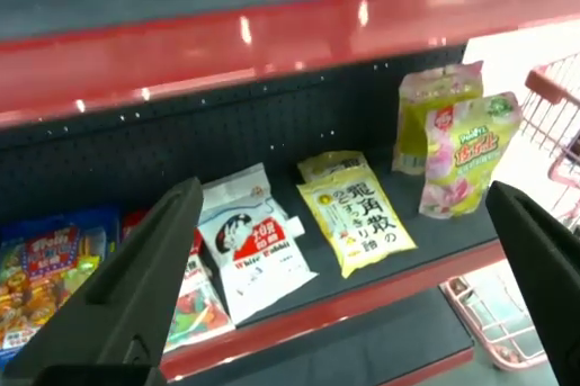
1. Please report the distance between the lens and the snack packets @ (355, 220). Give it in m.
0.595 metres.
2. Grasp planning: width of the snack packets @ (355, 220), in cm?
12.6 centimetres.
